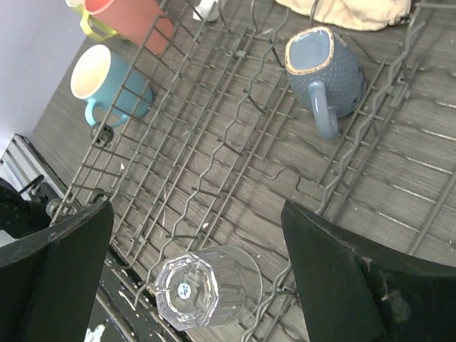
Measured horizontally, which is nearer the right border of the photo: the grey-blue mug at (324, 70) or the glossy blue mug at (87, 85)?
Answer:
The grey-blue mug.
Relative to the gripper, which way, right or left in the camera view, is the glossy blue mug at (87, 85)'s sideways misalignment?
Answer:
Left.
Reading the objects left to right like words in a sentence, does the salmon-pink mug at (122, 3) come before or after the grey-blue mug at (324, 70)?
Answer:
Before.
If a printed copy of the photo were rotated by 180 degrees once, where would the salmon-pink mug at (122, 3) be, right or left?
Answer:
Right.
Would a depth camera at this viewpoint give the grey-blue mug at (324, 70) a greater depth reading than the salmon-pink mug at (122, 3)?
Answer:
No.
